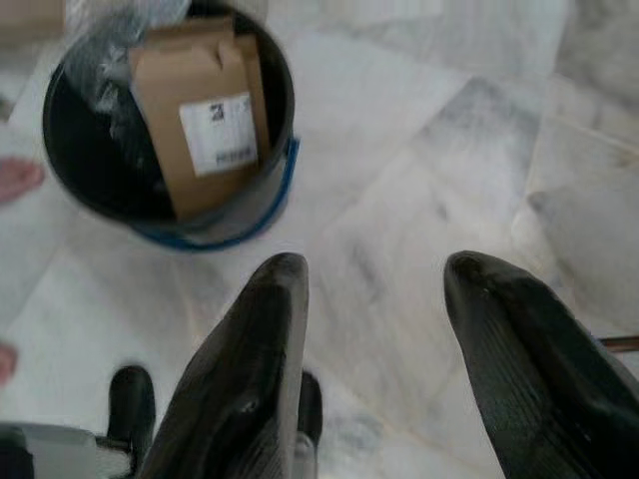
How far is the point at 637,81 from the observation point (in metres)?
0.769

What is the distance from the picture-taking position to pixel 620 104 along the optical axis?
2.485 feet

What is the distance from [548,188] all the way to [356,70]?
1.332 feet

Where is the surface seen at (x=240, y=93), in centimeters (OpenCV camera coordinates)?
(-9.5, -17.3, 50.0)

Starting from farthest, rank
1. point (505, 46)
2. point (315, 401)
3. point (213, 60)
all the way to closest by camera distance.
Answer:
point (505, 46) > point (315, 401) > point (213, 60)

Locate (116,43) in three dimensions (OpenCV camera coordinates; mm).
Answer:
(-243, -232, 493)

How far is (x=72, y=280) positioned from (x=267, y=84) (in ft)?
1.586

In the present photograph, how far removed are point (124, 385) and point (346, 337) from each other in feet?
1.119

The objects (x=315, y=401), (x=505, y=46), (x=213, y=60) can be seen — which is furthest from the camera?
(x=505, y=46)

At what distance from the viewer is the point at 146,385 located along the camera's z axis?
1.952 feet

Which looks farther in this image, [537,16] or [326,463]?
[537,16]

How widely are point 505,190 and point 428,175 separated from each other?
0.140 metres

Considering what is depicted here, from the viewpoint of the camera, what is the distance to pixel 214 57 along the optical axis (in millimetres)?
478

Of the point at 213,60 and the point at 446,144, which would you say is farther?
the point at 446,144

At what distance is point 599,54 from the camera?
772mm

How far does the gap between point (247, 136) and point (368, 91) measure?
0.306m

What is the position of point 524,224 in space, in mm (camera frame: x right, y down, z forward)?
(367, -18, 714)

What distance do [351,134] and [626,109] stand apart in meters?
0.520

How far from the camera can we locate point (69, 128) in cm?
51.3

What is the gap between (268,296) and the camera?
0.231 ft

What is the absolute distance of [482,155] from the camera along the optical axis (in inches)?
28.60

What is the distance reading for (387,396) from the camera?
2.170ft
